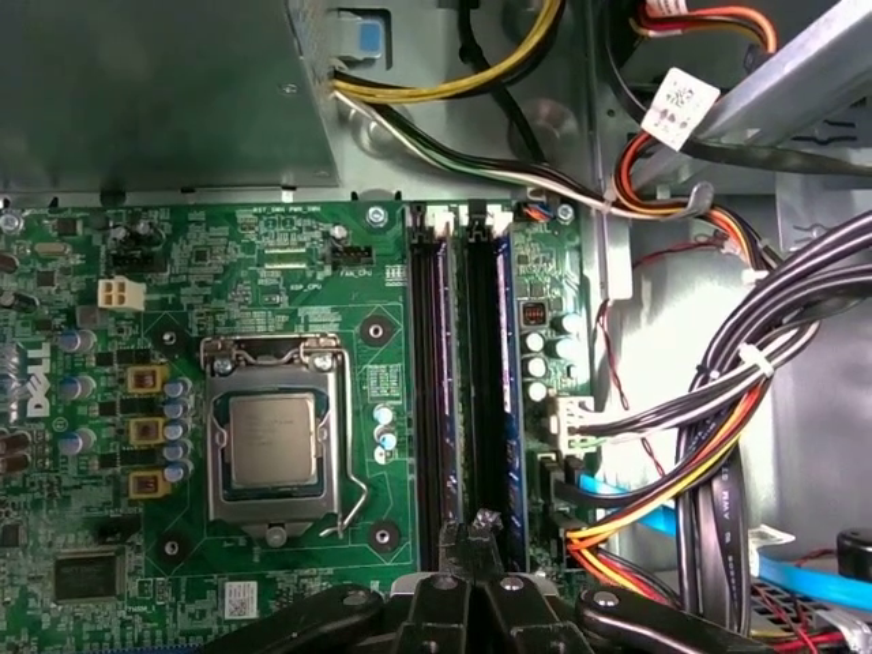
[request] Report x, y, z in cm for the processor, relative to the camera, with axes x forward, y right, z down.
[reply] (19.1, -5.7, 3.8)
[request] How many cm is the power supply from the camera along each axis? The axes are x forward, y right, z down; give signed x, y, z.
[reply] (13.9, -7.0, -6.2)
